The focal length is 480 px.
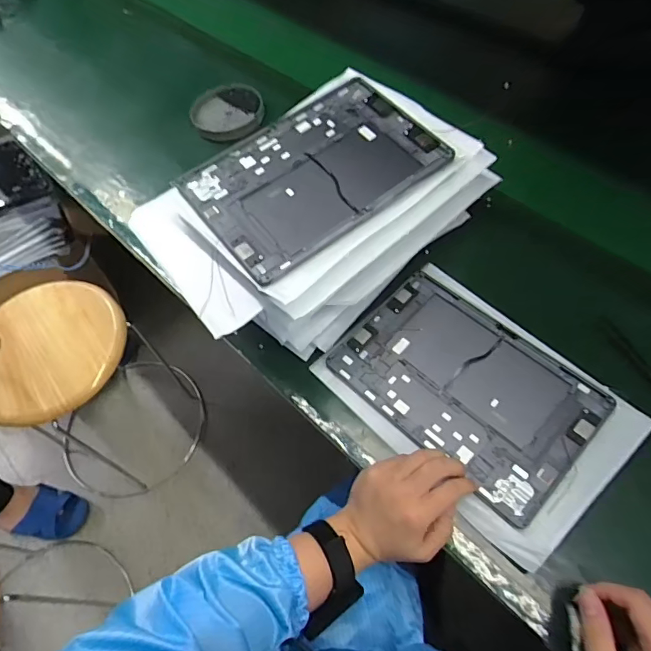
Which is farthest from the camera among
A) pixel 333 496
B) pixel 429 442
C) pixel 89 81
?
pixel 89 81

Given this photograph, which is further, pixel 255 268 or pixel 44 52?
pixel 44 52

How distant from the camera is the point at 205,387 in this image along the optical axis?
1.299m

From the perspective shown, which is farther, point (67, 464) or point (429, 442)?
point (67, 464)

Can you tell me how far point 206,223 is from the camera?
49.3cm

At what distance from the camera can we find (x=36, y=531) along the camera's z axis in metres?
1.134

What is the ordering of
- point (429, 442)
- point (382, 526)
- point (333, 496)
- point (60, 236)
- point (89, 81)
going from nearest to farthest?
point (382, 526)
point (429, 442)
point (333, 496)
point (89, 81)
point (60, 236)

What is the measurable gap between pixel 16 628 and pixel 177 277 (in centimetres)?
105.7

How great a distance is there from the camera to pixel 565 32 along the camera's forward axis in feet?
2.861

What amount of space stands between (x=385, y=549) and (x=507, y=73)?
951 millimetres

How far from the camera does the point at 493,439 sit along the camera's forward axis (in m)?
0.483

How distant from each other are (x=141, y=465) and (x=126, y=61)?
95.2cm

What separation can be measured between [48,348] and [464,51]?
3.541ft

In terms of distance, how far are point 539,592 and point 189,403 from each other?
3.423 feet

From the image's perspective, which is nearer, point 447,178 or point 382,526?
point 382,526

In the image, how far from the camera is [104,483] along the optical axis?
124.1 cm

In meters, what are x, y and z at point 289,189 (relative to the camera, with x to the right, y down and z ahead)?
(-0.038, -0.143, 0.510)

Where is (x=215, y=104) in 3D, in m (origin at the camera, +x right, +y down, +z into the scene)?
(-0.177, -0.356, 0.777)

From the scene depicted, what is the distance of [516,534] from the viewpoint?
436mm

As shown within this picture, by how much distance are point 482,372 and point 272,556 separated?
28.3cm

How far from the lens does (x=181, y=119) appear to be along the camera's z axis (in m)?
0.801

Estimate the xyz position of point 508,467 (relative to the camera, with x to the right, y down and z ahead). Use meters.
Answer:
(0.177, 0.137, 0.467)

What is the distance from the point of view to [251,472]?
47.46 inches
